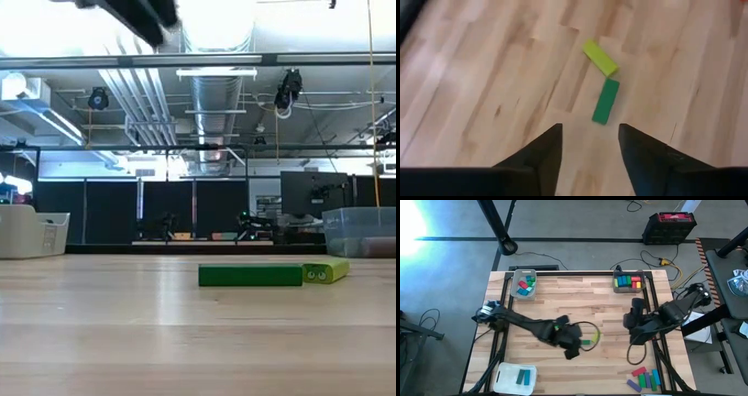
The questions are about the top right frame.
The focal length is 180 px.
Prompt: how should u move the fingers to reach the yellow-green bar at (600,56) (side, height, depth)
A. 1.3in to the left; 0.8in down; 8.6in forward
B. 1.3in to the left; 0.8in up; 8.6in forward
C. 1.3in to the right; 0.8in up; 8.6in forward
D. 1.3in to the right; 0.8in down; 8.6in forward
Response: C.

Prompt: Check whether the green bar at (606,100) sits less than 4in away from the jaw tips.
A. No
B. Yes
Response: A.

